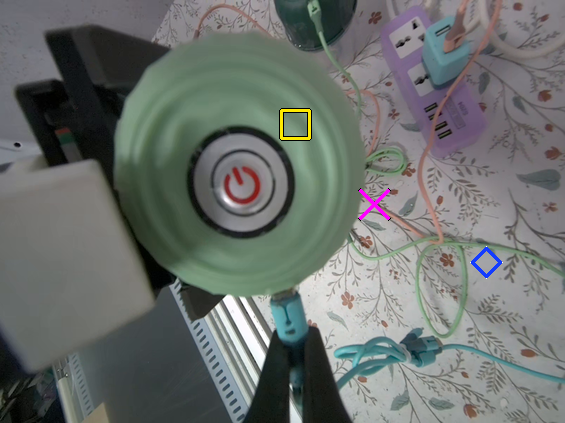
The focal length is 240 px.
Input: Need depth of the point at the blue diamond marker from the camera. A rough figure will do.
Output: The camera depth at the point at the blue diamond marker is 0.24 metres.
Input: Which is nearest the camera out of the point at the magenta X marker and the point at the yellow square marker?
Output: In this photo, of the point at the magenta X marker and the point at the yellow square marker, the one closer to the camera is the point at the yellow square marker.
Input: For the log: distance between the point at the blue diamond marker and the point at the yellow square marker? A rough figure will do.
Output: Between the point at the blue diamond marker and the point at the yellow square marker, the distance is 0.29 metres.
